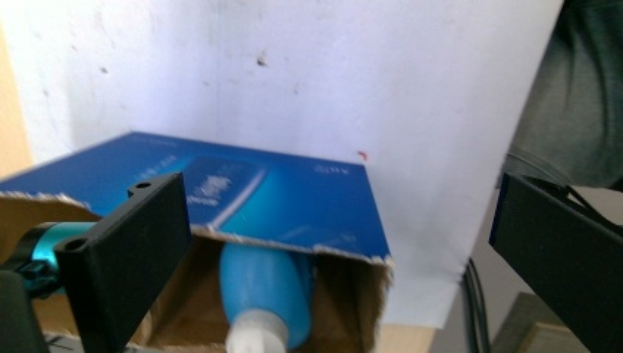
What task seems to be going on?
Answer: reaching for a bottle in a box
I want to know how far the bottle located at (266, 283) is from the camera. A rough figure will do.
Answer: About 186 mm.
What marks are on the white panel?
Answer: small dark specks and smudges
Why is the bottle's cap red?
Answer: The bottle's cap is white, not red.
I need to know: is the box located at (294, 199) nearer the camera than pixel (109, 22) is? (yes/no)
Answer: Yes.
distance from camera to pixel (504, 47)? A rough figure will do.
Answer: About 287 mm.
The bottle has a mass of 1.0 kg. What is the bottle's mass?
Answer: The bottle's mass is 1.0 kg.
